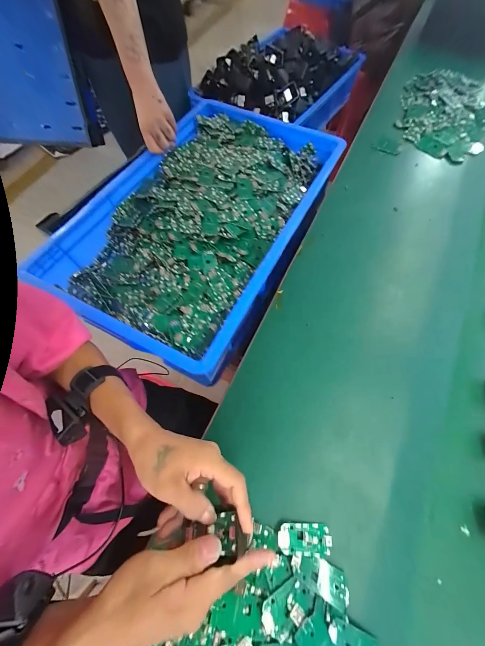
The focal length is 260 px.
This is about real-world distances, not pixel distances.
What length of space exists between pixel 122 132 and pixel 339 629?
146.5cm

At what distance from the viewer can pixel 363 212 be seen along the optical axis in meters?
0.533

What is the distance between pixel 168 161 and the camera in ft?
1.985

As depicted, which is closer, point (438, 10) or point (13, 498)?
point (13, 498)

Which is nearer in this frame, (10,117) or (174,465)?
(174,465)

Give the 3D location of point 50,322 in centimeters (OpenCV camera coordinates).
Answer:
(-24.8, -0.2, 32.9)

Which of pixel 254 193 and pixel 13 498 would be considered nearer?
pixel 13 498

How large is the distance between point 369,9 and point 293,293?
142.9 centimetres

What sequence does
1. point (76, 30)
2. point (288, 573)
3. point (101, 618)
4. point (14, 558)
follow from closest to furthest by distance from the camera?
point (101, 618) < point (288, 573) < point (14, 558) < point (76, 30)

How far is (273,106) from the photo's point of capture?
0.901 meters

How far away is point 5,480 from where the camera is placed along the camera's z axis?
0.267 m

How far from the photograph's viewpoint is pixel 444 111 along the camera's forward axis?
0.615 meters

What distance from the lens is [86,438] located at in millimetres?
395

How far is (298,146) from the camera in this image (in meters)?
0.651

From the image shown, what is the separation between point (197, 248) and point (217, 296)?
11.9cm

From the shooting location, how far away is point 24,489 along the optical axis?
0.309 metres

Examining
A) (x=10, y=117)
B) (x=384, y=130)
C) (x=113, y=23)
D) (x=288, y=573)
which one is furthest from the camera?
(x=10, y=117)

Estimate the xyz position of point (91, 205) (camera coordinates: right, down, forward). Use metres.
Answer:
(-0.336, -0.261, 0.566)

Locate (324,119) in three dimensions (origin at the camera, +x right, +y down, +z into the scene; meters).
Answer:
(0.355, -0.883, 1.113)

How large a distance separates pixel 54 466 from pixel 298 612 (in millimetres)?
356

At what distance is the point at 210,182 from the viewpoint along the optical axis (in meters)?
0.580

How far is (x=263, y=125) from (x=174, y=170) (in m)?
0.267

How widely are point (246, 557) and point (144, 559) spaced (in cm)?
9.1
